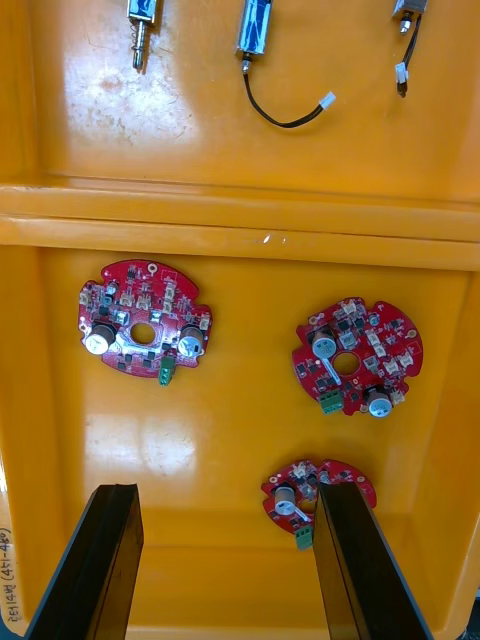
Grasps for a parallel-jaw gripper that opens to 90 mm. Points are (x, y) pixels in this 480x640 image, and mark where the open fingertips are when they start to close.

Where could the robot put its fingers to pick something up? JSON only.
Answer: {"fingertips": [[282, 147], [287, 97]]}

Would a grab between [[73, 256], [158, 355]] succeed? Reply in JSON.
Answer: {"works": false, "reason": "slips"}

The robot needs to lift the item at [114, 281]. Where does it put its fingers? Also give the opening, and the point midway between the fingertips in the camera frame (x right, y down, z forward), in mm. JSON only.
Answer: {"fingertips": [[98, 357], [132, 242]], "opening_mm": 89, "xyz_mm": [-80, -5, 273]}

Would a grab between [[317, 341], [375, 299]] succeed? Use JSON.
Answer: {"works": false, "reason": "too_narrow"}

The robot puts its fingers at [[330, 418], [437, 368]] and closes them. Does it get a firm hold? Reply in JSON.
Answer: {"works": true}

